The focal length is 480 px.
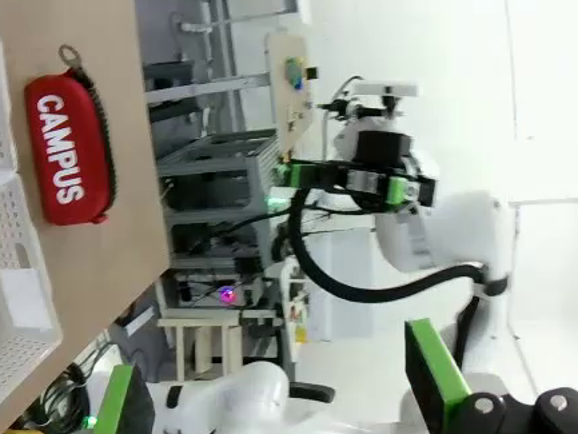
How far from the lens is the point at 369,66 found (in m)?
3.985

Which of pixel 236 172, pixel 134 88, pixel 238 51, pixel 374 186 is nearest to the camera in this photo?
pixel 374 186

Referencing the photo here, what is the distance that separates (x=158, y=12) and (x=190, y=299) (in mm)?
1948

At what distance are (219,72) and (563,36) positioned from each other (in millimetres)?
3044

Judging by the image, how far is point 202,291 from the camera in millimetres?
3067

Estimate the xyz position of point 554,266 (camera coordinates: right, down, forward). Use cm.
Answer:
(254.1, 47.1, 414.4)

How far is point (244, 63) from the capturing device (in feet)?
13.894

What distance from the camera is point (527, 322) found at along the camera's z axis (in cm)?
427.8

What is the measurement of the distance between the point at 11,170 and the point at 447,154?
4034 mm

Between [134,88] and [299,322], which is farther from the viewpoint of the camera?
[299,322]

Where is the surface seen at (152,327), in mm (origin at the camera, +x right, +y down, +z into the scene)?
(-797, 656, 2731)

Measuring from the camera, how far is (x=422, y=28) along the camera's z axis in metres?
3.775

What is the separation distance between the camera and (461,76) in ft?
12.598

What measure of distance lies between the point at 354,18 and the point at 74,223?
3750 millimetres

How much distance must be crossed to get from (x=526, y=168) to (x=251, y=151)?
269.3cm

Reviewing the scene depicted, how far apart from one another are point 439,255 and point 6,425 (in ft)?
2.029

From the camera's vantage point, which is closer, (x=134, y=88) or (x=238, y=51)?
(x=134, y=88)

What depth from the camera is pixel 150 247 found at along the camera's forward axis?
935 mm

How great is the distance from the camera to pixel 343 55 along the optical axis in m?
3.998

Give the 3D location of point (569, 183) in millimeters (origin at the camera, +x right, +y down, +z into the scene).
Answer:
(2548, -295, 3892)

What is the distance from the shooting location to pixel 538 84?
12.130ft

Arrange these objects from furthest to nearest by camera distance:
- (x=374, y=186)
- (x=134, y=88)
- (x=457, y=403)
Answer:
(x=134, y=88)
(x=374, y=186)
(x=457, y=403)

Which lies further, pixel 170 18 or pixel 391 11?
pixel 391 11
